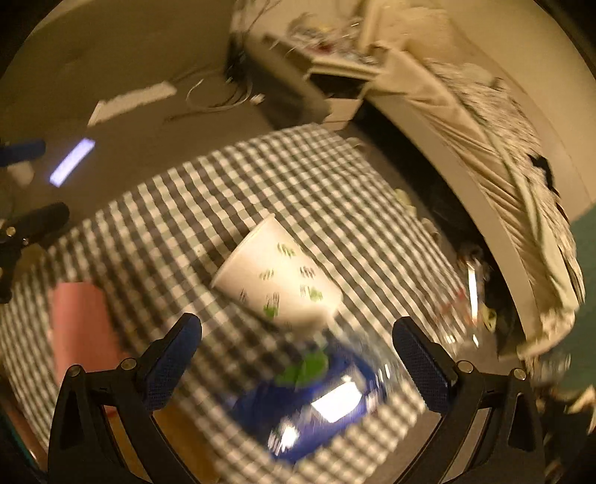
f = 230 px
- Please report the distance between the lens and the point at (313, 205). I need it in metres.
- 0.251m
- At which pixel can you see a blue bottle, and how far away, in metres?
- (320, 398), 0.116m
